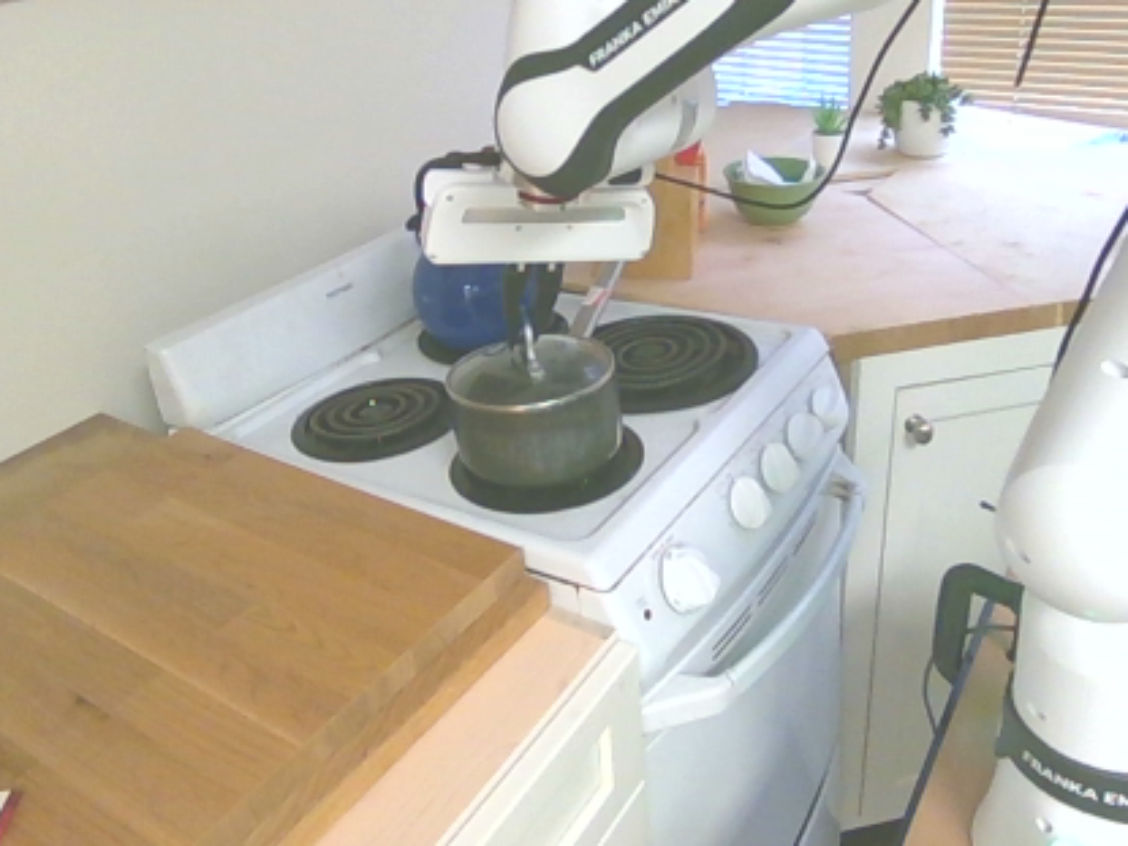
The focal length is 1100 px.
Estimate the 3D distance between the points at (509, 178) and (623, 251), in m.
0.133
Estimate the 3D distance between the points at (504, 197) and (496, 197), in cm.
0.7
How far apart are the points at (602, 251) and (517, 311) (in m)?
0.093
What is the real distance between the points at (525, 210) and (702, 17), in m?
0.304
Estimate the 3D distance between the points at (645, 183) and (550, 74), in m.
0.213
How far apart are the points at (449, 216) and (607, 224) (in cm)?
13.7
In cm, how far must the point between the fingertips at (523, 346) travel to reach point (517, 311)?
4.9
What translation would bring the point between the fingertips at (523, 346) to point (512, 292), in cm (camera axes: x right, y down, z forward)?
-0.9, -4.9, -4.8
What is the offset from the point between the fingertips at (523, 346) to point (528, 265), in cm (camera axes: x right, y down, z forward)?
0.5, -7.2, -6.0
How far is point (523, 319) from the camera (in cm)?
98.2
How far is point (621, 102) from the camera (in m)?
0.691
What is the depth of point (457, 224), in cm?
90.7
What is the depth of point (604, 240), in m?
0.946
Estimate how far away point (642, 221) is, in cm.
93.9
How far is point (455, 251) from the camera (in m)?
0.920
